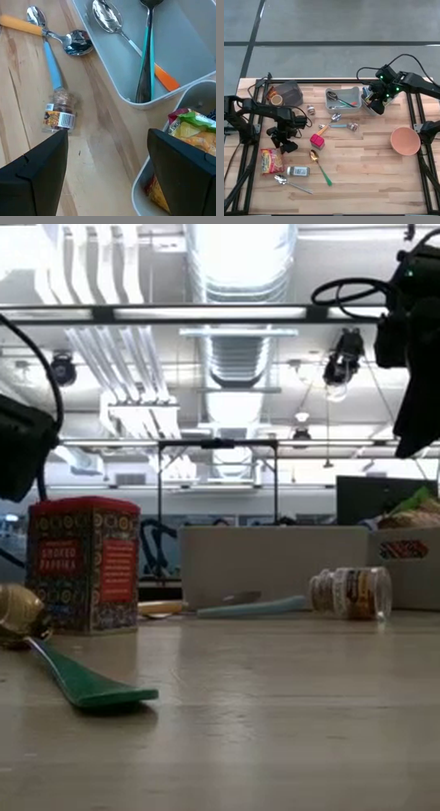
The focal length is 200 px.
The gap between the jaw tips and the white bin located at (190, 90) is about 10.8 cm.
The forward distance from the fingertips along the tool axis to the small spice jar located at (59, 115) is 13.0 cm.
The off-center distance of the small spice jar located at (59, 115) from the gripper centerline is 5.3 cm left.
